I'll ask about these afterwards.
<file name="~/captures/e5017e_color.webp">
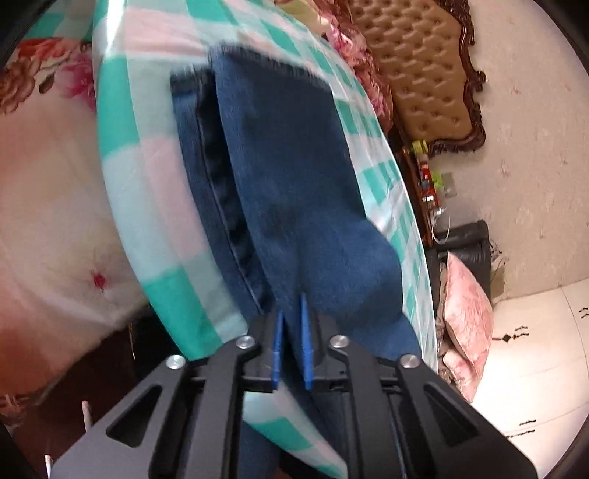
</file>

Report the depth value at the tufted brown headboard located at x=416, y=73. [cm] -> 99.8
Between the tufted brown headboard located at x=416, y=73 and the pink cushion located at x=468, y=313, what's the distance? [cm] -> 143.8
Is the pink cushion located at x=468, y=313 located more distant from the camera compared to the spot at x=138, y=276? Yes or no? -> Yes.
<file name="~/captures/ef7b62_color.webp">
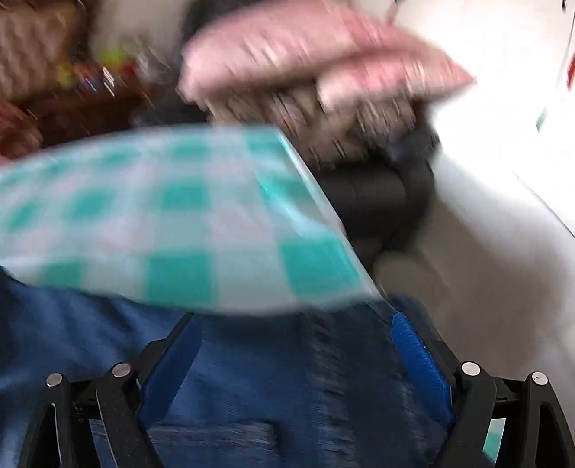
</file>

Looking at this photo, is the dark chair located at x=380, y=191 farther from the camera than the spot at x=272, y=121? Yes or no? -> Yes.
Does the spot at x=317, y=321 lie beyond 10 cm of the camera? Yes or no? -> Yes.
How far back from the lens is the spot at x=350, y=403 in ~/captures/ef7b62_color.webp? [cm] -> 10.6
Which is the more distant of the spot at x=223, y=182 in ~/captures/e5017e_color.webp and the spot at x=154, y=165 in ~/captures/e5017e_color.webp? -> spot at x=223, y=182 in ~/captures/e5017e_color.webp
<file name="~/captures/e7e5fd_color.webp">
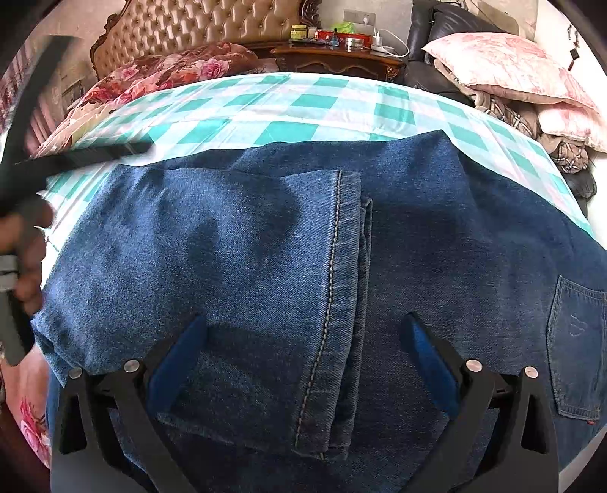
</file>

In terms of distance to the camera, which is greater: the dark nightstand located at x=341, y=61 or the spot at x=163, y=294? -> dark nightstand located at x=341, y=61
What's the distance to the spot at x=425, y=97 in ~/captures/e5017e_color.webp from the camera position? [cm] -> 105.0
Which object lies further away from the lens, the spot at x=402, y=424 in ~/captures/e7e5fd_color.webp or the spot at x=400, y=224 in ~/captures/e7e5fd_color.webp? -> spot at x=400, y=224 in ~/captures/e7e5fd_color.webp
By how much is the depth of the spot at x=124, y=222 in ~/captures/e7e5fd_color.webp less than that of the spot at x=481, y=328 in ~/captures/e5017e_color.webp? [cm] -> 67.0
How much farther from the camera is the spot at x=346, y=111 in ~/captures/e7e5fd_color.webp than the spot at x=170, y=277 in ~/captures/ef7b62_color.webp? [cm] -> 7.7
